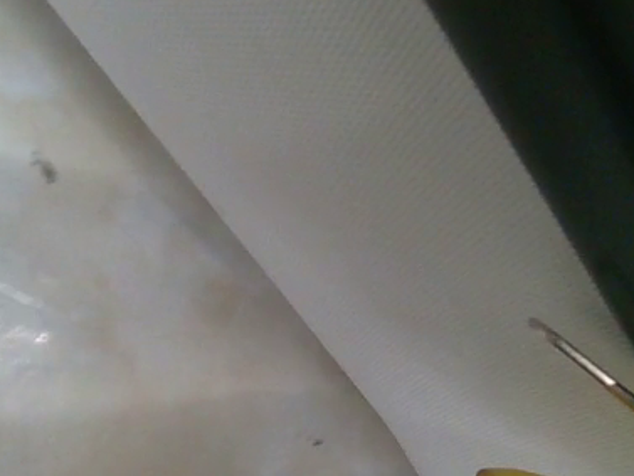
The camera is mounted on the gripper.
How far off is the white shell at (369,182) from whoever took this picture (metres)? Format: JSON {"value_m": 0.102}
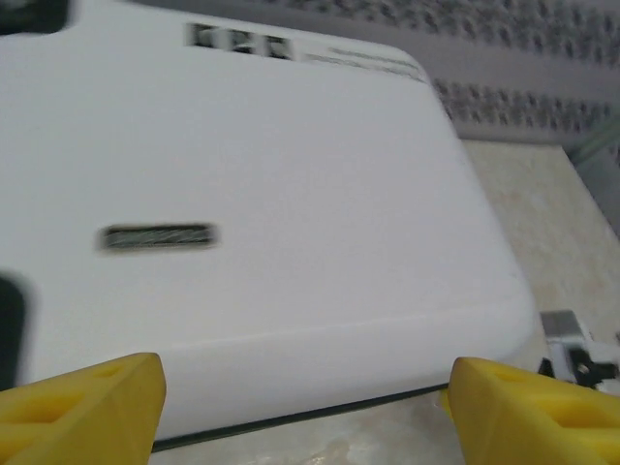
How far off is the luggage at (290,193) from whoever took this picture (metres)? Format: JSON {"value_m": 0.232}
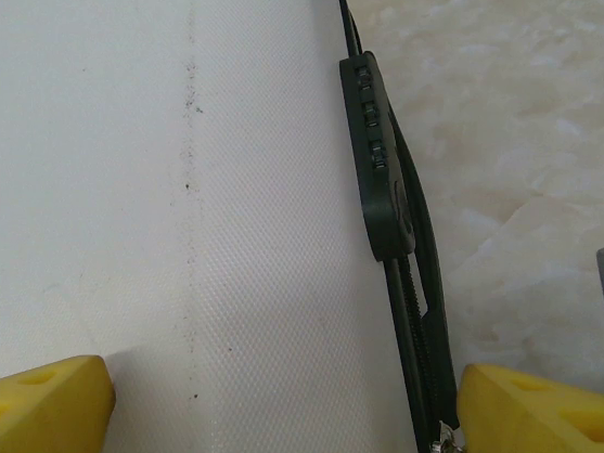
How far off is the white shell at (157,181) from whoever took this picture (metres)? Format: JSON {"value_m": 0.112}
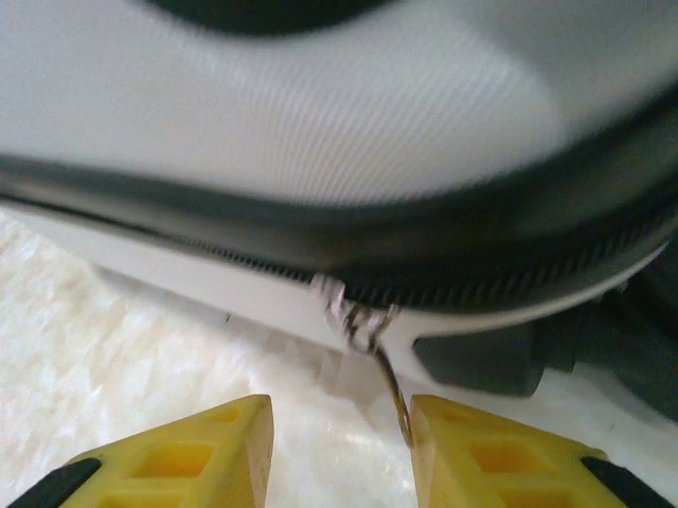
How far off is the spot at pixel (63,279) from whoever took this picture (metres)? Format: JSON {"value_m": 0.323}
